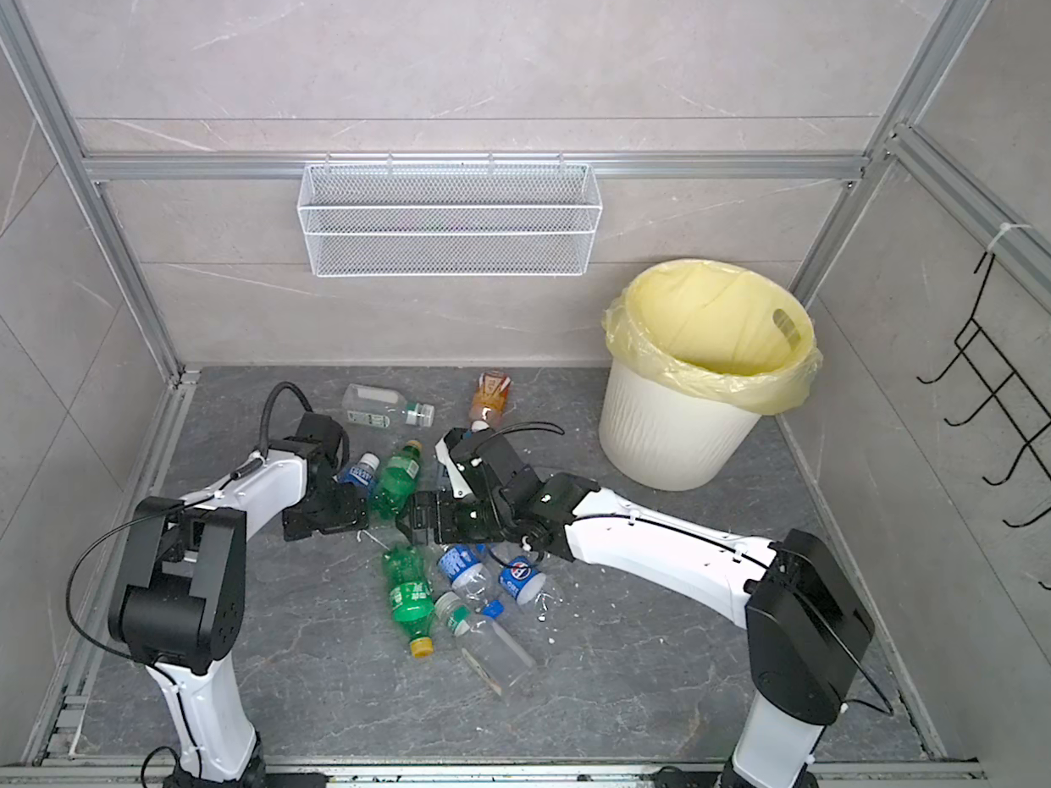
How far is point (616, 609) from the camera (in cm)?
91.6
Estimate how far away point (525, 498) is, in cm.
66.9
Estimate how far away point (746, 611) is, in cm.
46.6
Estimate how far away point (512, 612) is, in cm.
90.2
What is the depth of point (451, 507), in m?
0.762
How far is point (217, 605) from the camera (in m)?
0.501
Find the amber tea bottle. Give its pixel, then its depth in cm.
(491, 388), 112.2 cm
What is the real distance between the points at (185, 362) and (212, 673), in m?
0.862
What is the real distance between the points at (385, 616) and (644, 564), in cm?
46.1
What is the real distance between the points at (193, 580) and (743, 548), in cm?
45.2
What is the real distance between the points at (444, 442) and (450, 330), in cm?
43.9
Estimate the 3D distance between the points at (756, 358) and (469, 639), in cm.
64.0
